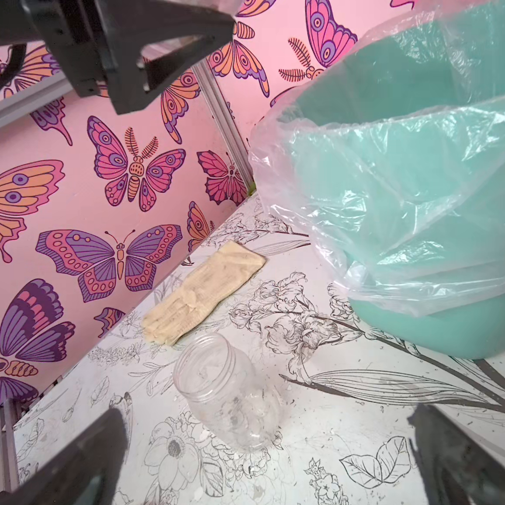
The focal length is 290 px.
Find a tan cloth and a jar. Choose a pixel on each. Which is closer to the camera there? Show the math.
Tan cloth: at (233, 264), depth ≈ 59.3 cm
Jar: at (230, 396), depth ≈ 27.6 cm
Compare the depths: 27.6 < 59.3
Closer to the camera: jar
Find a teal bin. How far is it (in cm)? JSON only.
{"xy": [428, 155], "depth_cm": 17.1}
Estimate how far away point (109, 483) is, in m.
0.087
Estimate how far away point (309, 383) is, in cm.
36.3
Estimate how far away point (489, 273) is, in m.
0.214
